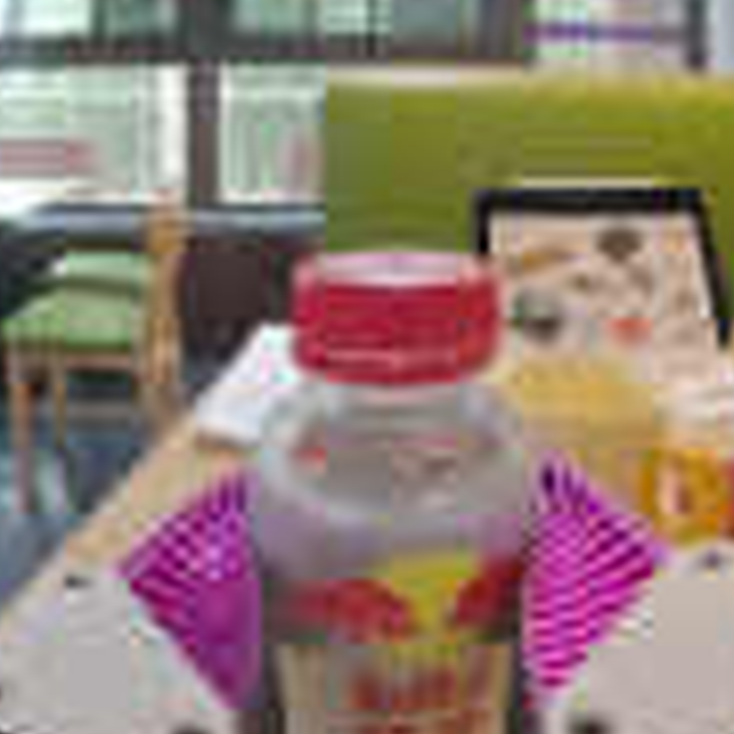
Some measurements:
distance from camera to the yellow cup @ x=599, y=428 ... 31 cm
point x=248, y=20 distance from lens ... 276 cm
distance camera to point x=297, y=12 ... 276 cm
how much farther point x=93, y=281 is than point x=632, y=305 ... 169 cm
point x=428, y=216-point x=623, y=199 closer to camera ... point x=623, y=199
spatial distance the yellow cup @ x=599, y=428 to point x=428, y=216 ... 97 cm
